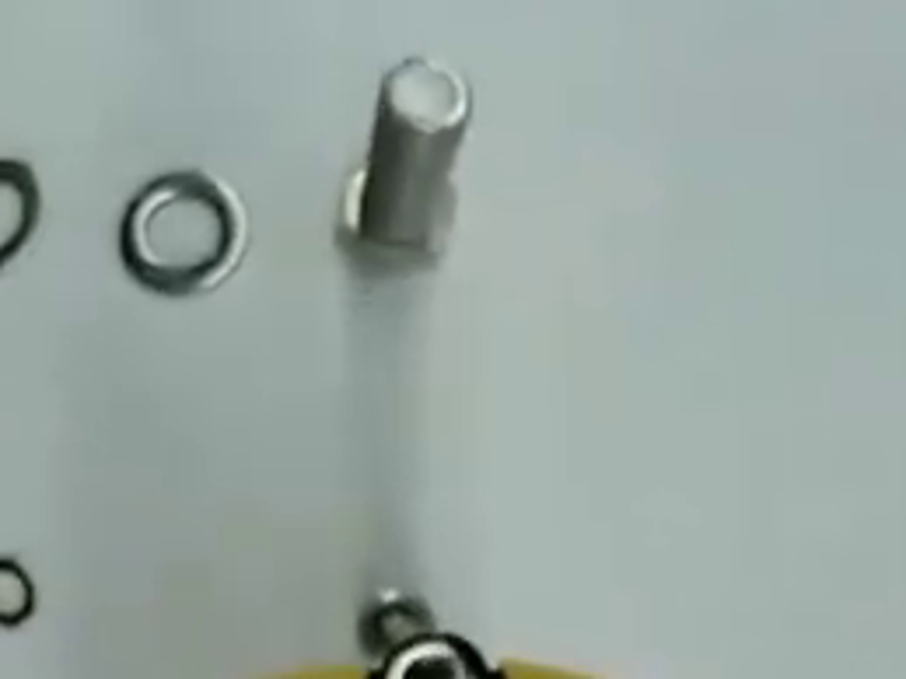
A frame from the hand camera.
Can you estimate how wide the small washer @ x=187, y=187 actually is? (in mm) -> 35 millimeters
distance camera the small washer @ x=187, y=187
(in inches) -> 8 inches
